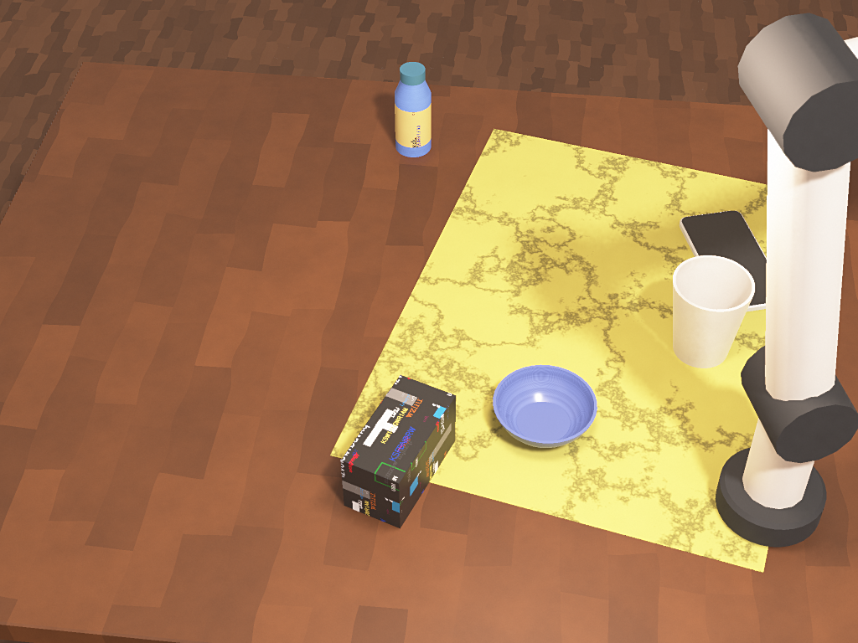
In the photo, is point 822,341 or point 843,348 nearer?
point 822,341

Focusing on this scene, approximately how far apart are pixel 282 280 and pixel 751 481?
56.3cm

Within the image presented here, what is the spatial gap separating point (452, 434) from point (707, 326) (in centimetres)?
27.8

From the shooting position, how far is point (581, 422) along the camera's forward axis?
4.379 feet

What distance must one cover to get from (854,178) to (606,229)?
0.321 m

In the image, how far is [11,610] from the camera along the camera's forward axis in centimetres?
119.8

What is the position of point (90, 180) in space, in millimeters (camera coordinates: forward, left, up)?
(1620, 408, 170)

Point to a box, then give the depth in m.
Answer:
(399,450), 1.235 m

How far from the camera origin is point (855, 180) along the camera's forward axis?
1.619 m

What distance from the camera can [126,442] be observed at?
1.334 m

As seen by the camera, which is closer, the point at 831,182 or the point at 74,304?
the point at 831,182

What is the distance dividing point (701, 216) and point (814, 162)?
650 millimetres

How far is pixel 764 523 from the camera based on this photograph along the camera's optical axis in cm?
122.3

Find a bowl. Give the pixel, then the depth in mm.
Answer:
(545,405), 1361 mm

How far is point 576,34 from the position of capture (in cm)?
302.3

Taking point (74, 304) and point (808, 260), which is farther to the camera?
point (74, 304)

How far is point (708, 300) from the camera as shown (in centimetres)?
141.4

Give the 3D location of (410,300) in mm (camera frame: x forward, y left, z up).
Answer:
(1474, 21, 23)

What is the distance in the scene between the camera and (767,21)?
3.061 meters
